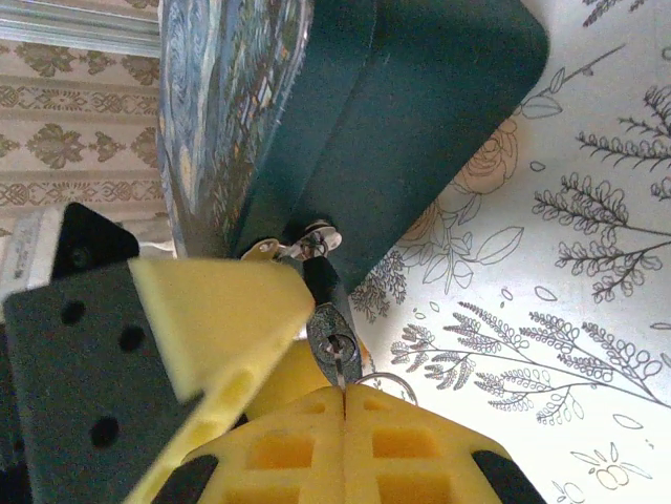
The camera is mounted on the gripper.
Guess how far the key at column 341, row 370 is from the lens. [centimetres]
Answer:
Close to 11 cm.
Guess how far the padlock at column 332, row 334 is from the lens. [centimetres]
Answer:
Close to 12 cm.
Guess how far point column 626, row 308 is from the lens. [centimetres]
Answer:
Close to 10 cm.
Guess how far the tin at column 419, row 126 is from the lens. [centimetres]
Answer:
Close to 11 cm.
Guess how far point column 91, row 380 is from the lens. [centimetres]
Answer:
Close to 8 cm.
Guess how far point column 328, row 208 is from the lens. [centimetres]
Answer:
Close to 13 cm.
